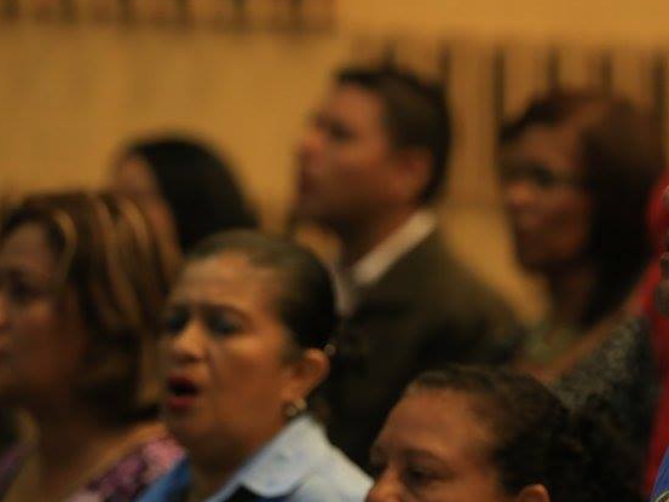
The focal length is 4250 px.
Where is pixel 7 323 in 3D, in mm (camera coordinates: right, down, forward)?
(-627, 139, 8166)

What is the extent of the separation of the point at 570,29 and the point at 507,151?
4.90m

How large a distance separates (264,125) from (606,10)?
4.17 ft

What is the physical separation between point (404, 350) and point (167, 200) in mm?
1130

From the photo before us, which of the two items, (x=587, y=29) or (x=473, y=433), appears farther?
(x=587, y=29)

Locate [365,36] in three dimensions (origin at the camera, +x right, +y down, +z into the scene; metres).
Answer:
(0.11, -0.72, 14.36)

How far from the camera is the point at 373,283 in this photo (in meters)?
9.76

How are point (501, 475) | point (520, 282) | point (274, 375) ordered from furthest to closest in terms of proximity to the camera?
point (520, 282) > point (274, 375) > point (501, 475)

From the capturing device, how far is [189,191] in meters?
10.4

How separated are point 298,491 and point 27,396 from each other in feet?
4.40

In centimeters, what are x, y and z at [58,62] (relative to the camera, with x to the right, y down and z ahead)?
(-92, -63, 1422)

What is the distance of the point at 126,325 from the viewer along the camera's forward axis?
8.20 m

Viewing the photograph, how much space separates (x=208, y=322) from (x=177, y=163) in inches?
133

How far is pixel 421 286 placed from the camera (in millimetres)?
9685

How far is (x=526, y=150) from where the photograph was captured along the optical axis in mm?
9503

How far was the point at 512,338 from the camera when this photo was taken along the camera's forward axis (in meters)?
9.22

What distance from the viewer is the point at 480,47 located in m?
14.4

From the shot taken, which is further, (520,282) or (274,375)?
(520,282)

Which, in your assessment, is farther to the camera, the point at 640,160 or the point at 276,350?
the point at 640,160

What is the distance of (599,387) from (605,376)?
0.24 m

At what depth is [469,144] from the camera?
14.5 metres

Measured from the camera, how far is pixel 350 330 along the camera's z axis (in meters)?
7.72

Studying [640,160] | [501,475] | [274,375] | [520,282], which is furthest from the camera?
[520,282]
